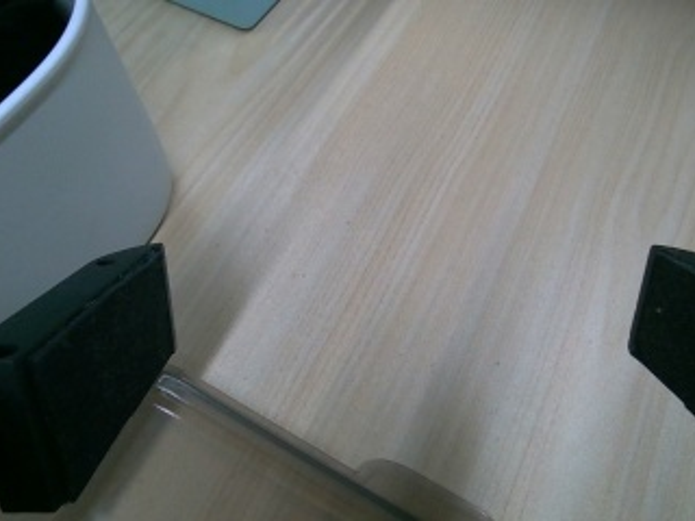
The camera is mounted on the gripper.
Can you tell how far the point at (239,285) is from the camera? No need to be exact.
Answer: 164 mm
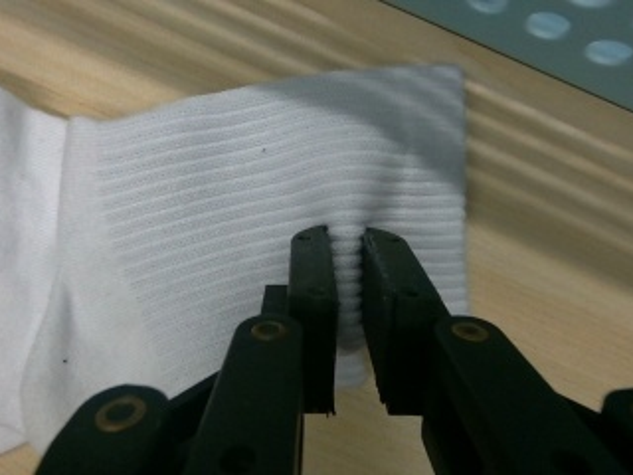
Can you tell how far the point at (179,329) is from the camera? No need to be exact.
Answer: 101 mm
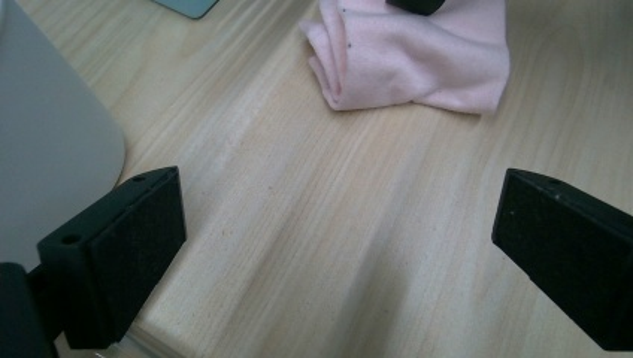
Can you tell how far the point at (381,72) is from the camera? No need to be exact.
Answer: 151 mm
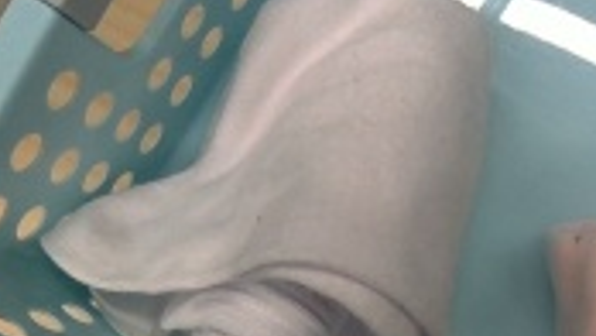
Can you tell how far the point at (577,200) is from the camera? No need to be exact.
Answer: 199 mm
